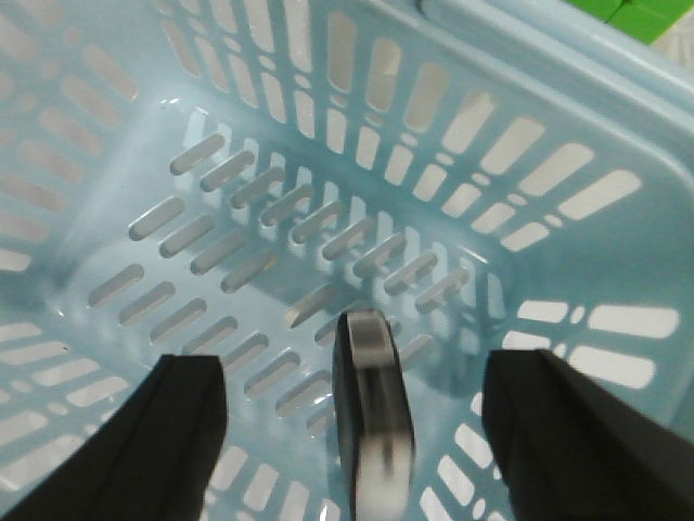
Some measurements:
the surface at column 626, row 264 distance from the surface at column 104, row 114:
27.2 cm
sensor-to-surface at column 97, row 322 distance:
32.2 cm
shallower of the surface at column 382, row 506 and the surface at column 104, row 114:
The surface at column 382, row 506
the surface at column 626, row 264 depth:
21.4 cm
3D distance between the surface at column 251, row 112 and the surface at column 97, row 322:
15.6 cm
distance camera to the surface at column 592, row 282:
23.8 cm
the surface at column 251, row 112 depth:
32.4 cm
